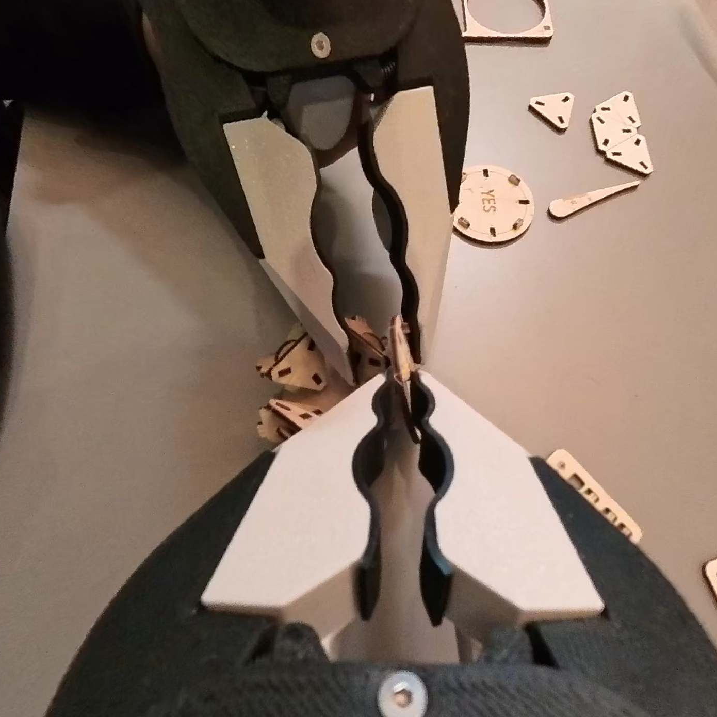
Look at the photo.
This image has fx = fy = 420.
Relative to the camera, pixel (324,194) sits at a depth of twenty-six centimetres.
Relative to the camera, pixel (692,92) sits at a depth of twenty-seven centimetres.
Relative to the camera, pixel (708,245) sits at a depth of twenty-three centimetres.
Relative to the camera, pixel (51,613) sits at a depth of eighteen centimetres.
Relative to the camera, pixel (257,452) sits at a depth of twenty centimetres.
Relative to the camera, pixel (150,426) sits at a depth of twenty-one centimetres.
